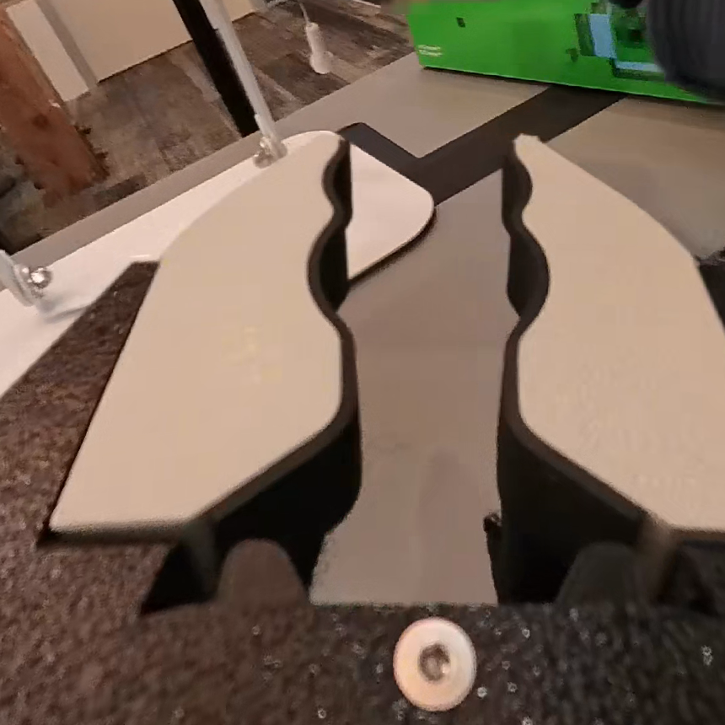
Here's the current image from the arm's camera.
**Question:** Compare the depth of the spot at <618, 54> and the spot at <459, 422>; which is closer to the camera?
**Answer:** That's the spot at <459, 422>.

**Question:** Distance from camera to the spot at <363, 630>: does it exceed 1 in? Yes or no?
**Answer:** Yes

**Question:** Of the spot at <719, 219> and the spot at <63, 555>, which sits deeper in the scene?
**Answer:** The spot at <719, 219> is further away.

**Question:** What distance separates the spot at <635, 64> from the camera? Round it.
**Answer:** The camera is 12 in from the spot at <635, 64>.

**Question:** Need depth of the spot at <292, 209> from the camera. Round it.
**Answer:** 4 in.

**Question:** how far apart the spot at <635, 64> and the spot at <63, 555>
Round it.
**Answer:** I get 13 in.

